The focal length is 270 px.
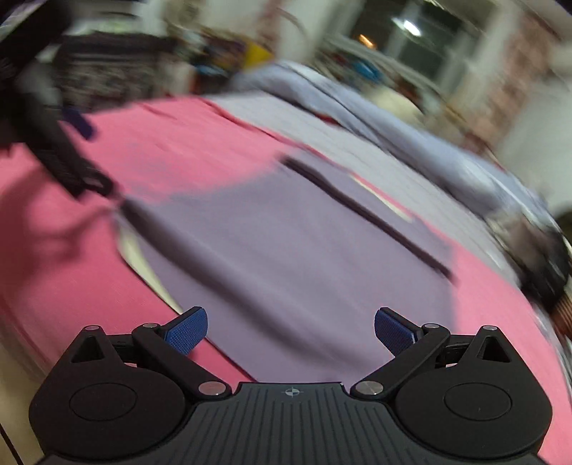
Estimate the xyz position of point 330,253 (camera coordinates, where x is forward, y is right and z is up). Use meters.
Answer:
(0.296, 0.042, -0.006)

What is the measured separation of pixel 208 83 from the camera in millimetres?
1587

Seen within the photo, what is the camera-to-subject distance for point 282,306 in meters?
0.21

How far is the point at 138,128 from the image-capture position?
1.125 ft

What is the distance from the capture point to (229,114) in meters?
0.55

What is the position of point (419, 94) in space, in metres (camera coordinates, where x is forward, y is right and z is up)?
(2.024, 1.192, 1.448)

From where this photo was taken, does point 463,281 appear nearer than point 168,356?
No

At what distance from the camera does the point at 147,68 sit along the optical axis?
105.9cm

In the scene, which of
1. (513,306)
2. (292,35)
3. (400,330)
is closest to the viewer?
(400,330)

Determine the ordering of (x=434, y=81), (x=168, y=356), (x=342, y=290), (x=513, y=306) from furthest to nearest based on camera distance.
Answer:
(x=434, y=81) > (x=513, y=306) > (x=342, y=290) > (x=168, y=356)

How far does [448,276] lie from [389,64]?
294.4 cm

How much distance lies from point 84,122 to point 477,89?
2.64 m

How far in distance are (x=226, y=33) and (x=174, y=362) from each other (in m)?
2.31

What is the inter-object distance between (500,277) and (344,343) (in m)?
0.68

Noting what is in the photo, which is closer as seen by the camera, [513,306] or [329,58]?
[513,306]

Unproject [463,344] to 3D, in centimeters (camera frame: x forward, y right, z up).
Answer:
(7.5, 5.9, -3.4)

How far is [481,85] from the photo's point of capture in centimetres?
157.2

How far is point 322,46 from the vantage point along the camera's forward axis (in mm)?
2297

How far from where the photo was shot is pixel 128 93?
1054mm

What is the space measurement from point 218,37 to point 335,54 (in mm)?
1491

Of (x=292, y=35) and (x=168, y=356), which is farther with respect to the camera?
(x=292, y=35)

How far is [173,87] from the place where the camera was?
1340 millimetres

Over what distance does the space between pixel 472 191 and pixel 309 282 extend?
106.7 cm
